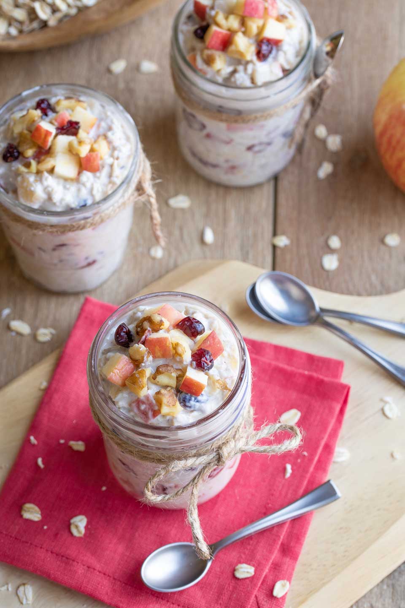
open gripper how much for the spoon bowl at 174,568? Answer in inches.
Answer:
~1.0 in.
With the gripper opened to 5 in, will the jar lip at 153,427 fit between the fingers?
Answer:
Yes.
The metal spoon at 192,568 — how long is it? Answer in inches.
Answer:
~4.8 in.
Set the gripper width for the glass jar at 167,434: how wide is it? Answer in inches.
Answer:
~2.9 in.
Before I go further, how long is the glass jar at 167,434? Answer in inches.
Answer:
~4.3 in.
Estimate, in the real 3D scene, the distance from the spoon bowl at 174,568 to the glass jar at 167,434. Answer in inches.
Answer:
~4.3 in.
